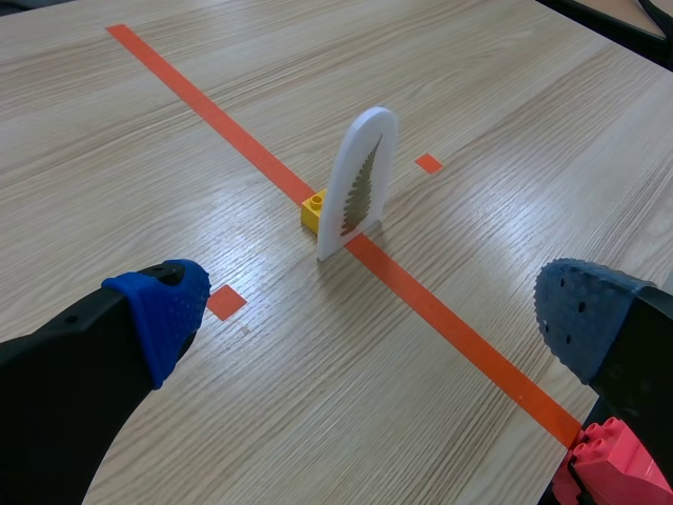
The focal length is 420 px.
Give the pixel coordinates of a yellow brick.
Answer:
(313, 210)

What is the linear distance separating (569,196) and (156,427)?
1.211 feet

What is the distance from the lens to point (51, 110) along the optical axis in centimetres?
33.5

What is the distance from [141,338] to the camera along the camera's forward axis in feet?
0.274

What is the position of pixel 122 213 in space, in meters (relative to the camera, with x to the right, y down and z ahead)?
(-0.154, -0.034, 0.290)

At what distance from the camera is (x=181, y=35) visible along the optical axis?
42.2cm

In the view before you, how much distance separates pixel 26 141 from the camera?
1.027 ft

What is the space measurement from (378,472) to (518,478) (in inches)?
3.18

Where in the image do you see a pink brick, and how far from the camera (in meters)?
[615,467], 0.216 meters

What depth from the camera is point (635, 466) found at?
213 millimetres

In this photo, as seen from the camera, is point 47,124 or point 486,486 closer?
point 486,486

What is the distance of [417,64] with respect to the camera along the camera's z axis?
0.454m

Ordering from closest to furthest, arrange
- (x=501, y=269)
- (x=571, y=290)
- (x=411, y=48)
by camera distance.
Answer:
(x=571, y=290)
(x=501, y=269)
(x=411, y=48)

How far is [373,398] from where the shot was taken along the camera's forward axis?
242 millimetres

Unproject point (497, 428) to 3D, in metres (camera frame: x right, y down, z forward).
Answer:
(0.093, 0.099, 0.243)

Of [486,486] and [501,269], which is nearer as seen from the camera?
[486,486]

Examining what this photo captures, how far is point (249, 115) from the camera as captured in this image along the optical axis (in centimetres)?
36.7

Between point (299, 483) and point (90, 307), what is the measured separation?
6.89 inches
